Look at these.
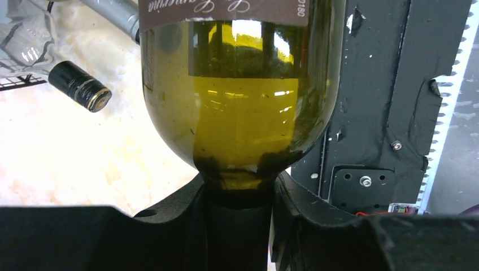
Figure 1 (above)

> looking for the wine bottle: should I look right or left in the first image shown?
left
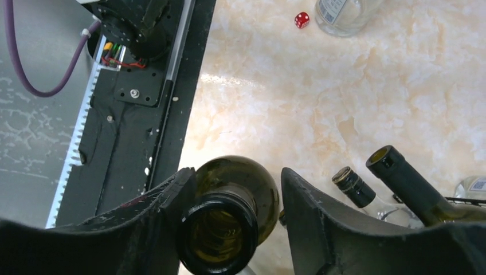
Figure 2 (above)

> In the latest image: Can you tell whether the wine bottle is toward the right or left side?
right
